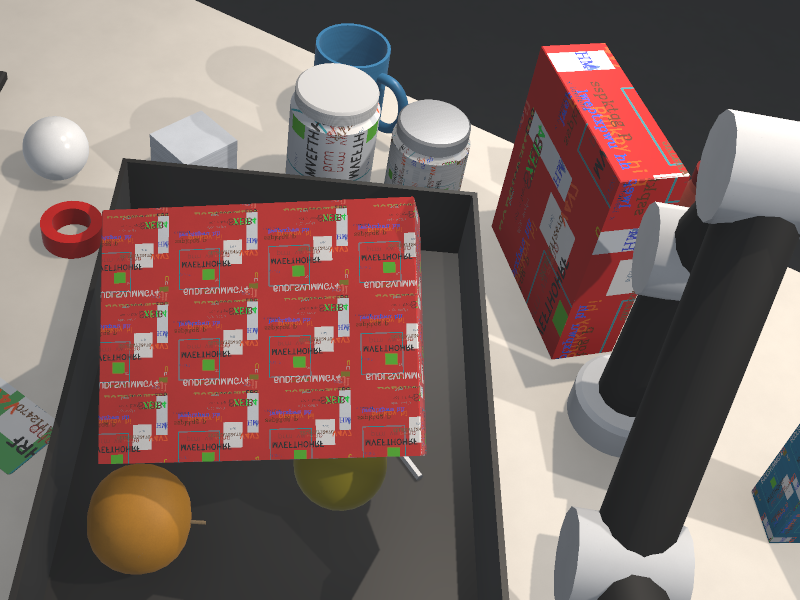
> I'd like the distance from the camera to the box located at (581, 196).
80.6 centimeters.
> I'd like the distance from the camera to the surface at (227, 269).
67.8 centimeters.
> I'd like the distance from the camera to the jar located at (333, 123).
88.3 centimeters.
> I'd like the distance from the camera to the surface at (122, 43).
110.5 centimeters.
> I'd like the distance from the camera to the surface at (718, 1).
277.1 centimeters.
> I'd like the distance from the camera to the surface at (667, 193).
76.8 centimeters.
